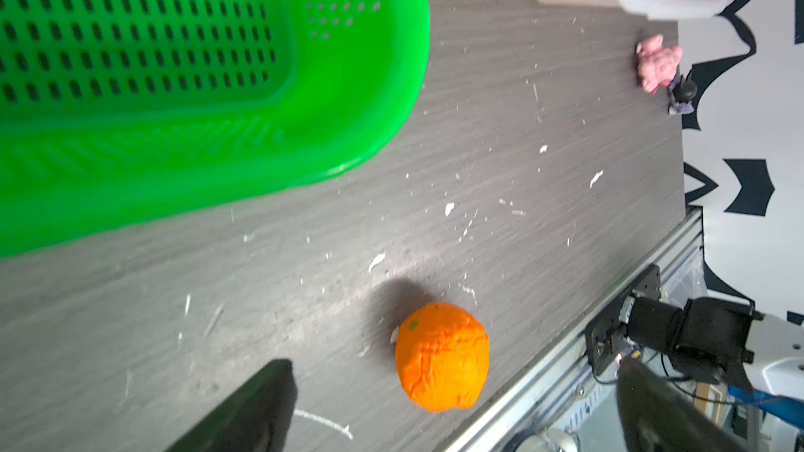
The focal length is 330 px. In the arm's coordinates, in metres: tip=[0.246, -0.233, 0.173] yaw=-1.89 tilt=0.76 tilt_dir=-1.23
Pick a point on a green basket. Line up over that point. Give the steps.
Green basket: pixel (194, 49)
Where the gripper would land: (302, 266)
Offset right in the image ≈ -0.055 m
Offset up in the image ≈ 0.119 m
Image right, in the arm's axes = (cos(yaw), sin(yaw)) = (cos(-1.89), sin(-1.89)) = (-0.314, -0.949)
Image up, in the arm's axes = (-sin(yaw), cos(yaw)) = (0.949, -0.314)
Move = offset right · image right + offset up · image up = -0.055 · (-0.314, -0.949) + 0.119 · (0.949, -0.314) = (0.130, 0.015) m
New position = tip + move = (0.246, -0.233) + (0.130, 0.015) = (0.376, -0.218) m
Length of the move = √(0.130² + 0.015²) = 0.131 m
Already lined up (within 0.02 m)? 0.131 ≥ 0.02, so no
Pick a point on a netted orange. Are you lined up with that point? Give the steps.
Netted orange: pixel (443, 340)
Where the gripper would land: (302, 266)
Offset right in the image ≈ 0.077 m
Offset up in the image ≈ -0.048 m
Image right, in the arm's axes = (cos(yaw), sin(yaw)) = (cos(-1.89), sin(-1.89)) = (-0.314, -0.949)
Image up, in the arm's axes = (-sin(yaw), cos(yaw)) = (0.949, -0.314)
Move = offset right · image right + offset up · image up = 0.077 · (-0.314, -0.949) + (-0.048) · (0.949, -0.314) = (-0.070, -0.058) m
New position = tip + move = (0.246, -0.233) + (-0.070, -0.058) = (0.176, -0.291) m
Length of the move = √((-0.070)² + (-0.058)²) = 0.091 m
Lined up (within 0.02 m)? 0.091 ≥ 0.02, so no
